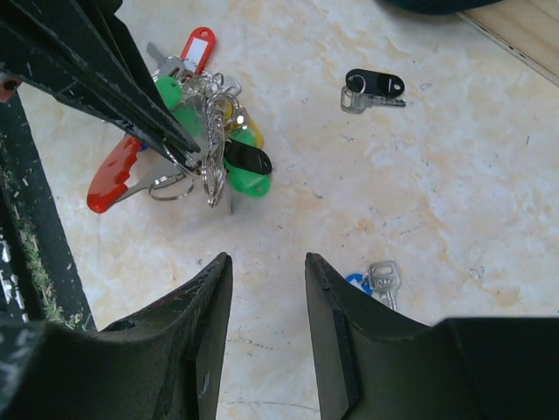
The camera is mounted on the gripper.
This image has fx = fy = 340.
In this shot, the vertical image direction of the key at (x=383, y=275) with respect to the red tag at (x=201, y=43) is down.
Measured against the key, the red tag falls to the left in the image.
